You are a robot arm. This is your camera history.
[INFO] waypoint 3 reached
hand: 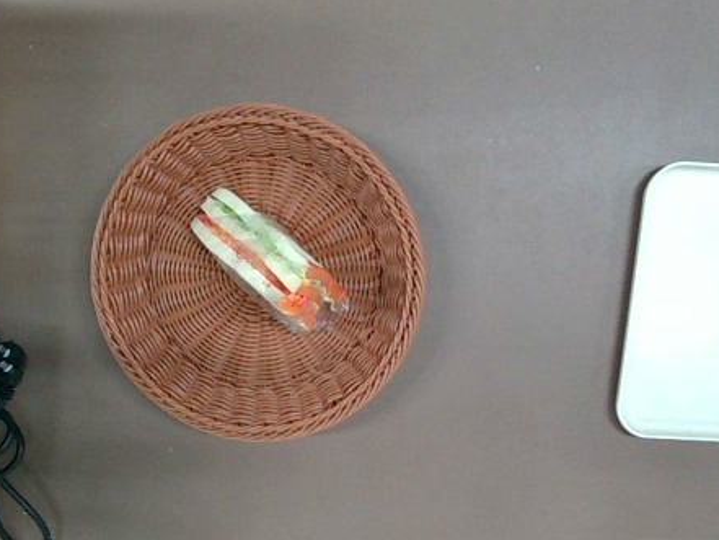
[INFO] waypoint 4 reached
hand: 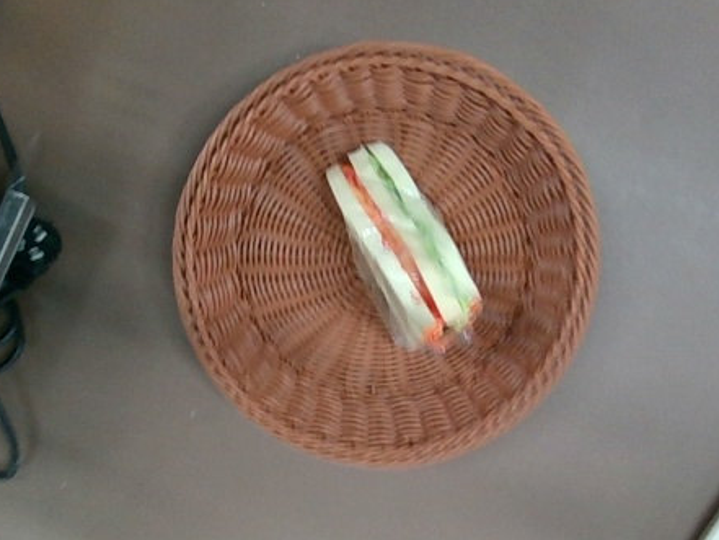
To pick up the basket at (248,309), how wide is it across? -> 291 mm
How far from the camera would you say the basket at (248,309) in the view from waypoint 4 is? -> 491 mm
